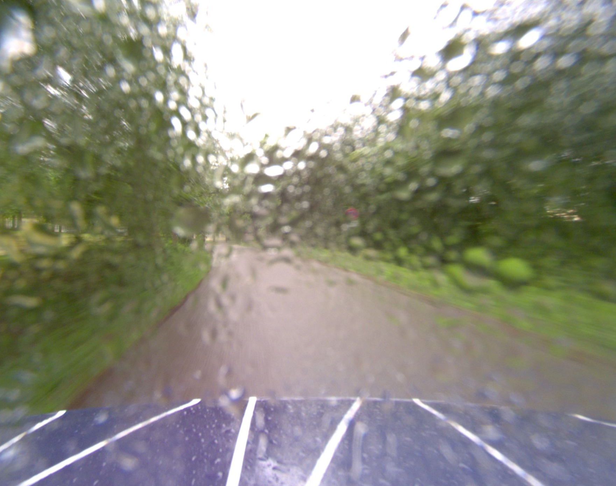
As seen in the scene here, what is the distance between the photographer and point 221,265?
17.2 m

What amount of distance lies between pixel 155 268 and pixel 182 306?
4.99m

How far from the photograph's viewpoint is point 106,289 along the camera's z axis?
8.11m

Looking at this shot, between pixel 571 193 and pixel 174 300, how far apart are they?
480 inches

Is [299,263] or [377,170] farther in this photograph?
[377,170]

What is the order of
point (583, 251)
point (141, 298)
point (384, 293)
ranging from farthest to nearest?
point (583, 251) > point (384, 293) > point (141, 298)

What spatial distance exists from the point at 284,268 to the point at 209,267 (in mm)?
3939

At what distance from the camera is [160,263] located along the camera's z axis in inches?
465

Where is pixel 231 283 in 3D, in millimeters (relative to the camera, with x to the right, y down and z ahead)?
(-2730, 1424, 10739)

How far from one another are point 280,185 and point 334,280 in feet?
59.5

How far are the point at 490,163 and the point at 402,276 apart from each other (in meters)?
4.58

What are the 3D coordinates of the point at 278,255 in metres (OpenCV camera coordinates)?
(-2.41, 0.99, 23.86)

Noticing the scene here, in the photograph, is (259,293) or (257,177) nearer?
(259,293)

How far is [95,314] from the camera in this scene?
6.25 meters

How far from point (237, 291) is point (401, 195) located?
16327mm

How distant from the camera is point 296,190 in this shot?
31.3 meters

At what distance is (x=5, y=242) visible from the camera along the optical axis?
665cm

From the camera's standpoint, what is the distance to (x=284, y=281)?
1145 centimetres

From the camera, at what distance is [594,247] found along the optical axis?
35.1 ft

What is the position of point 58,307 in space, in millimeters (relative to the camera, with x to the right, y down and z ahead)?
(-5040, 1322, 5683)

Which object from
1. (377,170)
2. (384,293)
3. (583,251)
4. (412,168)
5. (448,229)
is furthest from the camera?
(377,170)

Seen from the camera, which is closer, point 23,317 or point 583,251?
point 23,317

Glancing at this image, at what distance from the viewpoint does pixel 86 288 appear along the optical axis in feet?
25.4
